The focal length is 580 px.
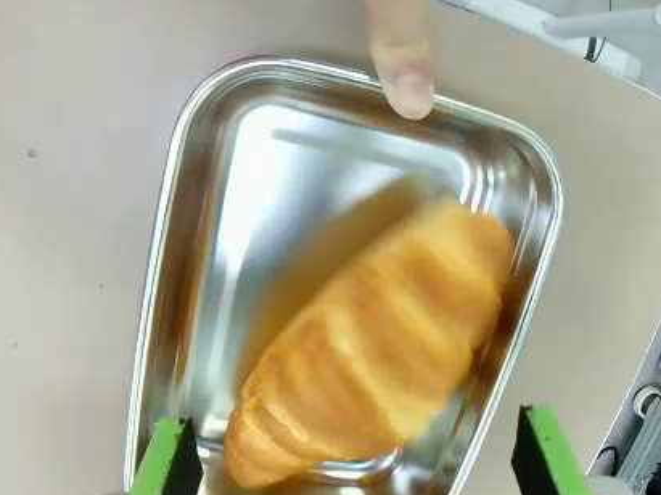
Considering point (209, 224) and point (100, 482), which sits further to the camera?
point (100, 482)

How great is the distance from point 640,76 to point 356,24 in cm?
115.1

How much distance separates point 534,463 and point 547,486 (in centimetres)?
1.0

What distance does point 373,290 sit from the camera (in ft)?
0.614

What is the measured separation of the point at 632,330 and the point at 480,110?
0.522 feet

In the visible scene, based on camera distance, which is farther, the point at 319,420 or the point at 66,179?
the point at 66,179

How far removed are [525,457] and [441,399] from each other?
68mm

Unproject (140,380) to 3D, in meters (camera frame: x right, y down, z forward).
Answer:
(-0.062, 0.043, 0.178)

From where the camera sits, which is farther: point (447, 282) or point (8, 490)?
point (8, 490)

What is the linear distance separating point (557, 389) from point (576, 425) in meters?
0.028

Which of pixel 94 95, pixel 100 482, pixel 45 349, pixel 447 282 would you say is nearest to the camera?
pixel 447 282

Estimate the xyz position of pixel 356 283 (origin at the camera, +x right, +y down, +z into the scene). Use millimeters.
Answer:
(9, 12, 191)

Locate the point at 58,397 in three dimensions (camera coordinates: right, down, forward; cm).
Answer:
(-12.4, 6.8, 23.9)

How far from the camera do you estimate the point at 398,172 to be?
0.229m

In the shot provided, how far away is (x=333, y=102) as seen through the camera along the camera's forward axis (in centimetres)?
20.9

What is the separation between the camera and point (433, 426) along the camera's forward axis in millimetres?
231

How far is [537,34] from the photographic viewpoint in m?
1.053

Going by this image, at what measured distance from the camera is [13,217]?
21.6cm

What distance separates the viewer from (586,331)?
0.259 meters

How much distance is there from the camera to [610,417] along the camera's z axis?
275mm

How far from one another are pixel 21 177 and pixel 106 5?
7.7cm

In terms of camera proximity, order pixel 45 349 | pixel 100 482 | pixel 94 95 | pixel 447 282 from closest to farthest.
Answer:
pixel 447 282
pixel 94 95
pixel 45 349
pixel 100 482

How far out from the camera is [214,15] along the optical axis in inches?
8.01
